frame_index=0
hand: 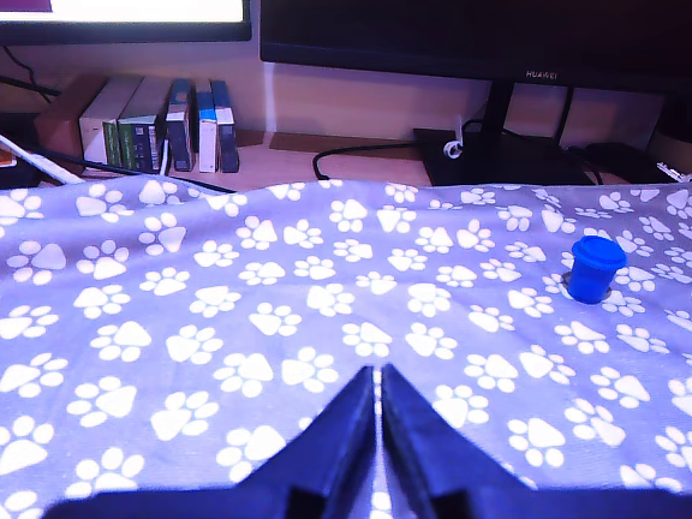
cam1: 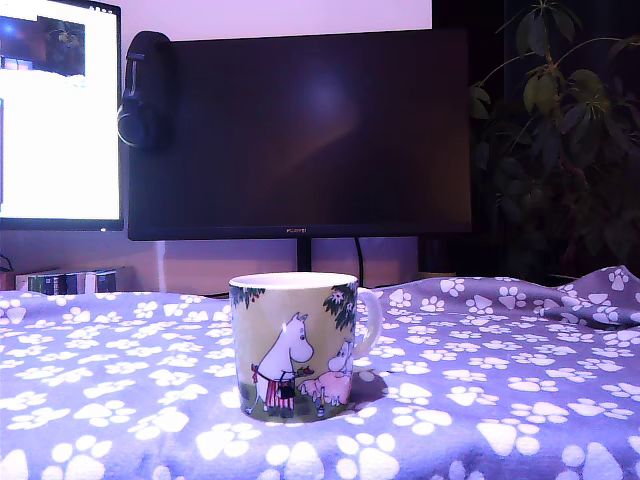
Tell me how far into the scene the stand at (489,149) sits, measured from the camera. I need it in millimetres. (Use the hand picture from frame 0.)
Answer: 598 millimetres
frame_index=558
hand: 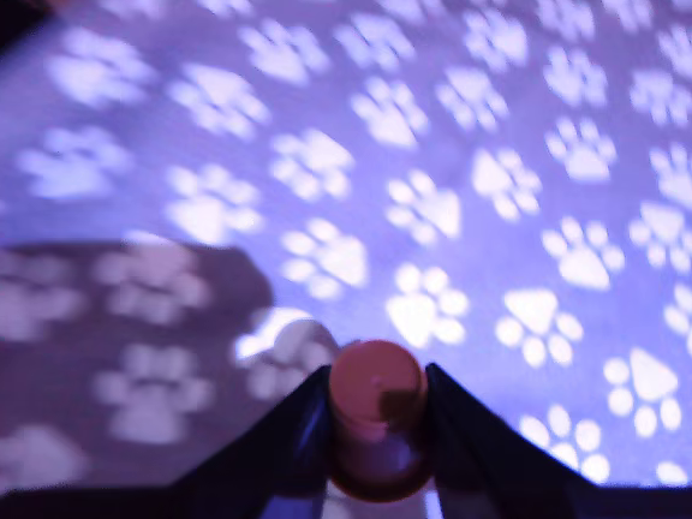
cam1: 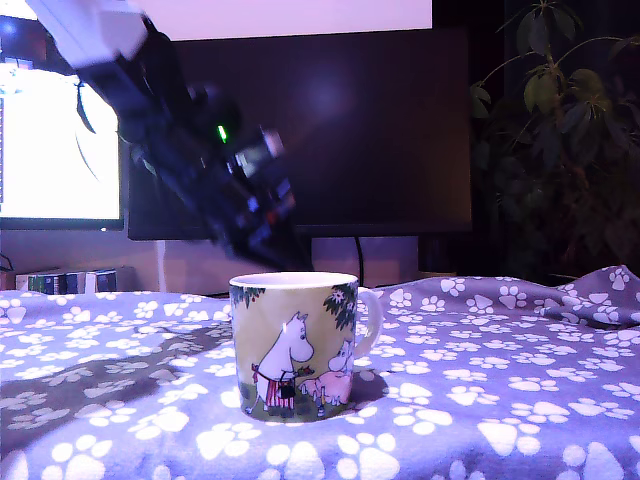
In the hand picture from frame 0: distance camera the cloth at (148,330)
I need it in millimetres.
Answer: 308 millimetres
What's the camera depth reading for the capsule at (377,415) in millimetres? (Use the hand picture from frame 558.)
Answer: 100 millimetres
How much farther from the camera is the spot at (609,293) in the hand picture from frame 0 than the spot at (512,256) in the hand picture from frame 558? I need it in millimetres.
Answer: 156 millimetres
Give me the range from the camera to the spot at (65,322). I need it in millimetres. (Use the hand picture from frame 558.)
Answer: 176 millimetres
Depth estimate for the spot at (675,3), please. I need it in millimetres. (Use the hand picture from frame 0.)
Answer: 495 millimetres
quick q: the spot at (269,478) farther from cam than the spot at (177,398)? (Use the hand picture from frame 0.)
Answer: Nope
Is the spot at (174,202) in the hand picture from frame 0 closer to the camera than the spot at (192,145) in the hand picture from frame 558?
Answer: Nope
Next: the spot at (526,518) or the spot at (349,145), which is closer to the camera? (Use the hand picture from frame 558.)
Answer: The spot at (526,518)
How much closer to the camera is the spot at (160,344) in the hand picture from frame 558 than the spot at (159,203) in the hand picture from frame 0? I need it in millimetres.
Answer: 232 millimetres
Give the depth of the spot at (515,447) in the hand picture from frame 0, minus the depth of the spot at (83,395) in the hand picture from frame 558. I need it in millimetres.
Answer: 94 millimetres
